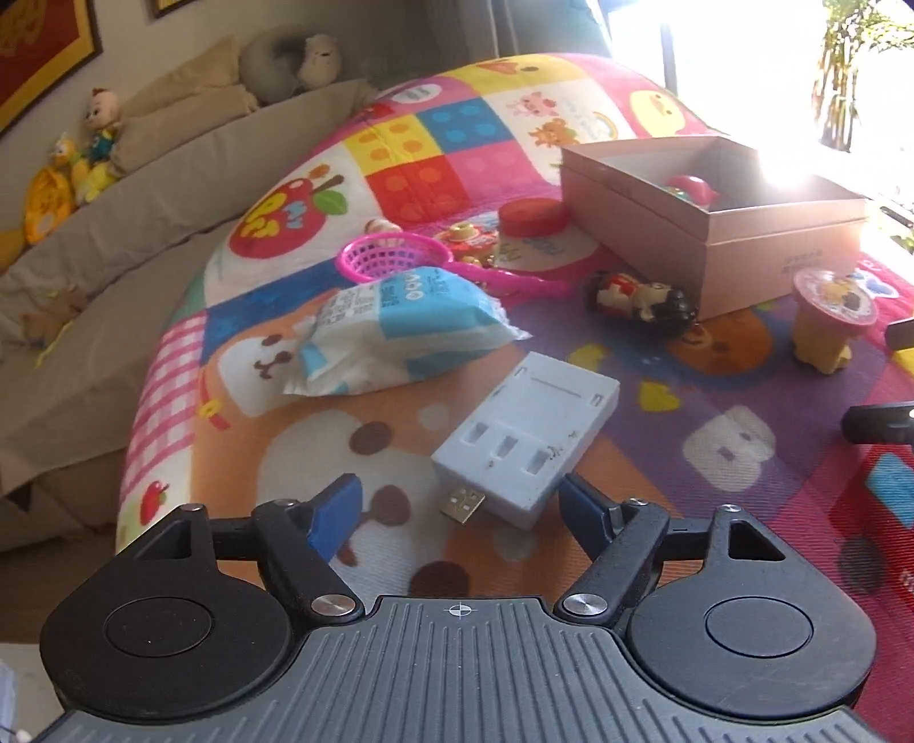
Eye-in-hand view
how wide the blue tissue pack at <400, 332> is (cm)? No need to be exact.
Measured across, the blue tissue pack at <400, 332> comes to 6 cm.

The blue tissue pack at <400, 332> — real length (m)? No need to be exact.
Tip to tip, the blue tissue pack at <400, 332> measures about 0.11 m.

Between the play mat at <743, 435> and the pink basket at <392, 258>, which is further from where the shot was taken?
As for the pink basket at <392, 258> and the play mat at <743, 435>, the farther away is the pink basket.

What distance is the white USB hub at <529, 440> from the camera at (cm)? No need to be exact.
Looking through the camera, the white USB hub at <529, 440> is about 15 cm away.

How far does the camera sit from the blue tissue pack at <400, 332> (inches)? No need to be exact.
In camera coordinates, the blue tissue pack at <400, 332> has a depth of 8 in.

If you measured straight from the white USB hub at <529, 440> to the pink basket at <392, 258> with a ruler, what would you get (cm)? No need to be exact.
The actual distance between the white USB hub at <529, 440> and the pink basket at <392, 258> is close to 22 cm.

